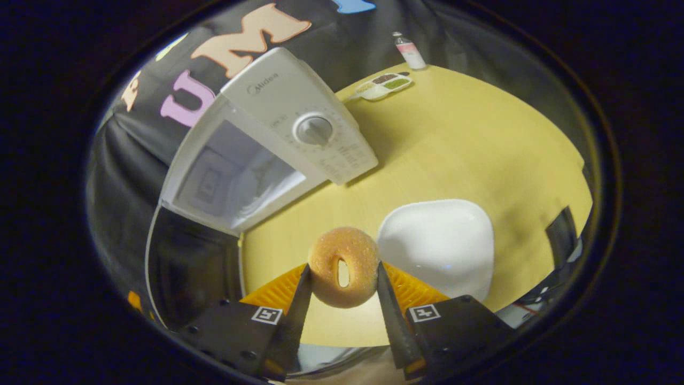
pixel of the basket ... can't see any basket
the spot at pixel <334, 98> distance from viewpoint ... 163 millimetres
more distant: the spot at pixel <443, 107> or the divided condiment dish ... the divided condiment dish
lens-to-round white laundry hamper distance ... not in the image
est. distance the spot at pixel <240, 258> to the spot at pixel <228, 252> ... 40 millimetres
